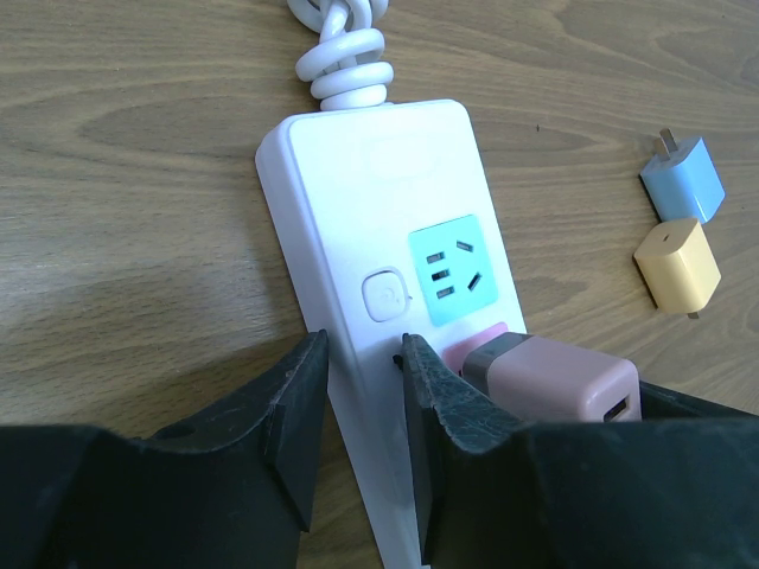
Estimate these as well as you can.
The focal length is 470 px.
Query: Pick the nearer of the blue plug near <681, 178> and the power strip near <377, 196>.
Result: The power strip is nearer.
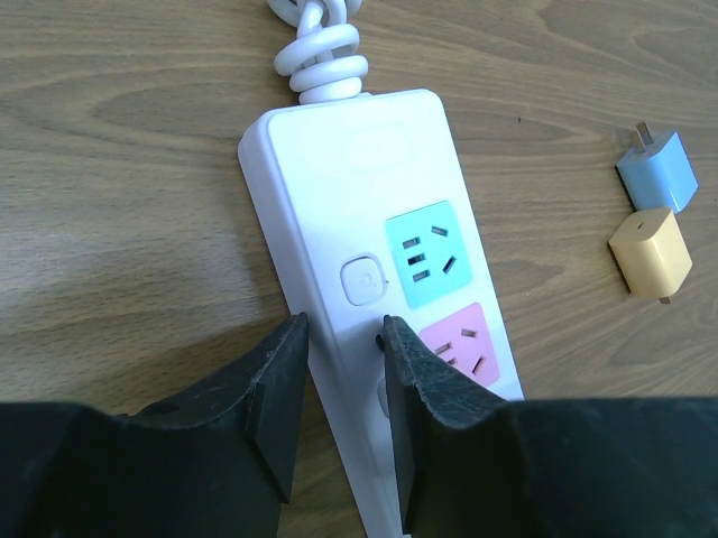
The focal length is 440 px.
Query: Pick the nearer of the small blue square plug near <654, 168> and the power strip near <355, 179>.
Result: The power strip is nearer.
